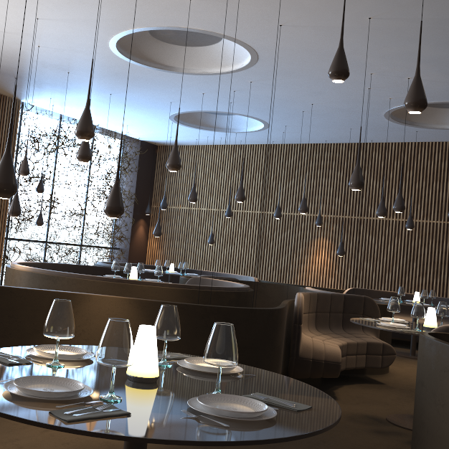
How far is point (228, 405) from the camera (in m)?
2.34
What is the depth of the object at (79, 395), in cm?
236.4
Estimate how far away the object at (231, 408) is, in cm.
235.5
